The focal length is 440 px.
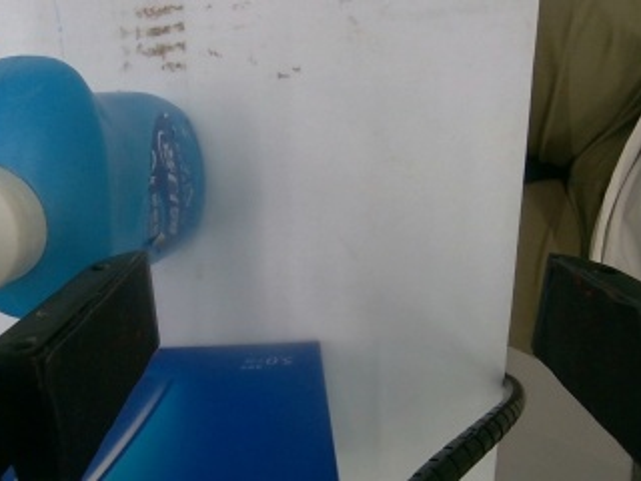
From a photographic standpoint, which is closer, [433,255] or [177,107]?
[177,107]

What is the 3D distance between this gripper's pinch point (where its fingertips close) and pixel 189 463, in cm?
12.9

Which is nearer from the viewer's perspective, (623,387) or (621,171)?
(623,387)

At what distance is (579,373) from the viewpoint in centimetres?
8.7

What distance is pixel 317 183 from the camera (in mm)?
293

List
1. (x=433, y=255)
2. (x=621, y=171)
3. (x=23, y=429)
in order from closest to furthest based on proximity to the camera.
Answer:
(x=23, y=429) < (x=433, y=255) < (x=621, y=171)

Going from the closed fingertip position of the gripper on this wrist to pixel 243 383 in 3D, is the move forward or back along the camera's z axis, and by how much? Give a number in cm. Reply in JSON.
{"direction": "forward", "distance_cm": 13.9}

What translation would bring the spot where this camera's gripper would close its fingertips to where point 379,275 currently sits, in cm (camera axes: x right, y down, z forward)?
(3.7, 1.7, 19.4)

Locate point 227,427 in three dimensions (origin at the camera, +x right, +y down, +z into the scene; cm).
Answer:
(-4.6, 9.2, 21.0)

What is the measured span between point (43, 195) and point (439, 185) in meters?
0.245

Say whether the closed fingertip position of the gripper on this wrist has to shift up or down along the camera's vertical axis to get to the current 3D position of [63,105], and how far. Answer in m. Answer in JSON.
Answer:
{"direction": "up", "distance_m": 0.046}

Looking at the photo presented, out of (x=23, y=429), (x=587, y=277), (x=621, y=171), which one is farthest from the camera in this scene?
(x=621, y=171)

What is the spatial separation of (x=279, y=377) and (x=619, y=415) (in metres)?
0.205

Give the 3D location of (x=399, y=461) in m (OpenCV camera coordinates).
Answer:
(0.061, 0.171, 0.336)

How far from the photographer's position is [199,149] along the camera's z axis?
0.272 meters

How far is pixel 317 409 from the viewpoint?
227mm

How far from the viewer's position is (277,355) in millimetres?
289

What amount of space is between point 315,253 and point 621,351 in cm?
23.2

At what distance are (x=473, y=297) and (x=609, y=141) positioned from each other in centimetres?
21.4

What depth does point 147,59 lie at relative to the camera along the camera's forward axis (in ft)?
0.880

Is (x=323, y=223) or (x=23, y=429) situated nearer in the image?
(x=23, y=429)

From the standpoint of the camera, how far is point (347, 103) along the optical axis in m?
0.285

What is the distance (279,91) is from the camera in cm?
28.0

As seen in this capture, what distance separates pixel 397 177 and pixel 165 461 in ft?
0.704

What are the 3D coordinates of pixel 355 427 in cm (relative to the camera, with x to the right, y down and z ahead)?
(2.6, 14.1, 32.7)

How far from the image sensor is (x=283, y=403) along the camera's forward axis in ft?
0.763

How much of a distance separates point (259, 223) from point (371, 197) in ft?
0.256
